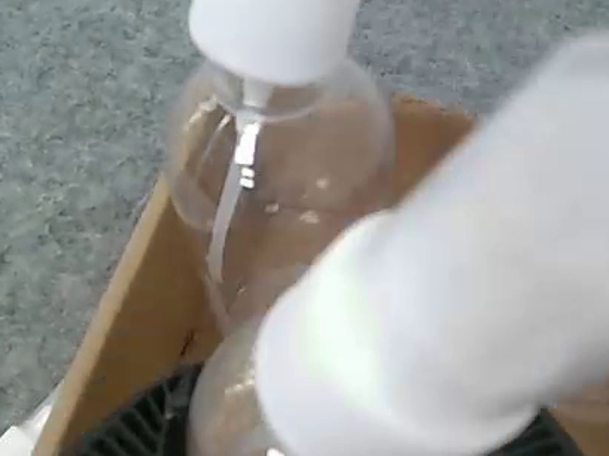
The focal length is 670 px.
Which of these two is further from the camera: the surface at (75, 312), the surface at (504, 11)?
The surface at (504, 11).
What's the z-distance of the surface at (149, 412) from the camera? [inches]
4.4 in.
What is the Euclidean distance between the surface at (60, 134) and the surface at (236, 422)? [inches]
6.9 in.
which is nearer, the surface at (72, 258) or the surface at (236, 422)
The surface at (236, 422).
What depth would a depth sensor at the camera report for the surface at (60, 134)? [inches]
9.6 in.
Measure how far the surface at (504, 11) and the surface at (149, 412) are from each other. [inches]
10.9 in.
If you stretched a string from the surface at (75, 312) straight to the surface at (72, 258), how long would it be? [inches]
0.8 in.
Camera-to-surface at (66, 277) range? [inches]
8.3 in.
